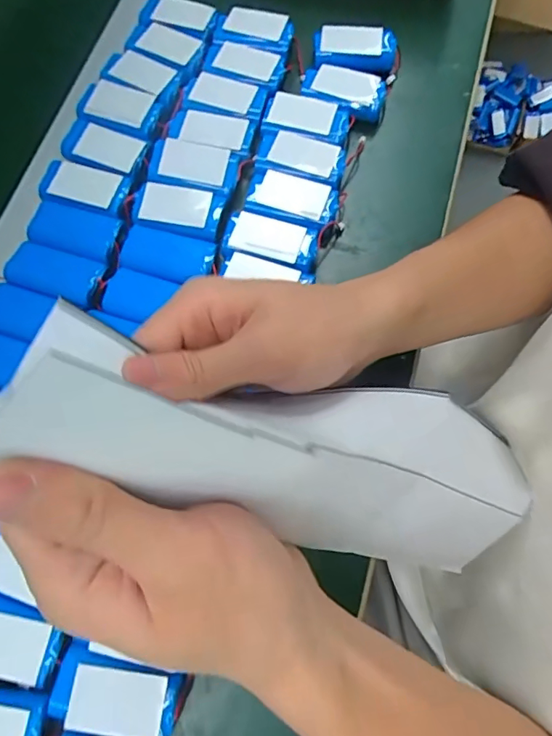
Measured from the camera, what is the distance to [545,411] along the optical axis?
26.1 centimetres

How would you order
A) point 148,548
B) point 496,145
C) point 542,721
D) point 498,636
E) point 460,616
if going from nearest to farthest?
1. point 148,548
2. point 542,721
3. point 498,636
4. point 460,616
5. point 496,145

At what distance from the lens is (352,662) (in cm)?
19.0

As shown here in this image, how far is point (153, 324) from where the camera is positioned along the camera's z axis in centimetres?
21.3

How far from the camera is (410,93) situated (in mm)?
404

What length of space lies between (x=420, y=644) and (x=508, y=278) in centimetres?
31.1

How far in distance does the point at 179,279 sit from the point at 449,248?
0.185 metres

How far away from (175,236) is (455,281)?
7.94 inches

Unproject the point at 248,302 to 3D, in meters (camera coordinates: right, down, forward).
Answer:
(-0.012, -0.029, 0.212)

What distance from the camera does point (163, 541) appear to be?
0.465 feet

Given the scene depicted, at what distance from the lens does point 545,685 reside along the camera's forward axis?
0.866 feet

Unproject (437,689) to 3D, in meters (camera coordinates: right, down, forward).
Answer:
(0.075, 0.149, 0.224)

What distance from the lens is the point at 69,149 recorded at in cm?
39.1

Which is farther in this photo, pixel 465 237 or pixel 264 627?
pixel 465 237

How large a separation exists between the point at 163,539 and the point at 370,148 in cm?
35.5

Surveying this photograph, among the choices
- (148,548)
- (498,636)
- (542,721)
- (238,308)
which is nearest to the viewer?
(148,548)

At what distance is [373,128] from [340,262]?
0.122m

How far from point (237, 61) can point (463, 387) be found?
13.19 inches

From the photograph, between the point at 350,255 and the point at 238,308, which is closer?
the point at 238,308

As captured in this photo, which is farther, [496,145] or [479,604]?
[496,145]

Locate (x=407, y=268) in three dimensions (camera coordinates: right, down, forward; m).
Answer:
(0.075, -0.057, 0.274)

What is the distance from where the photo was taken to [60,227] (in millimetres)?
367

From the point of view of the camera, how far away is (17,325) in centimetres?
34.0
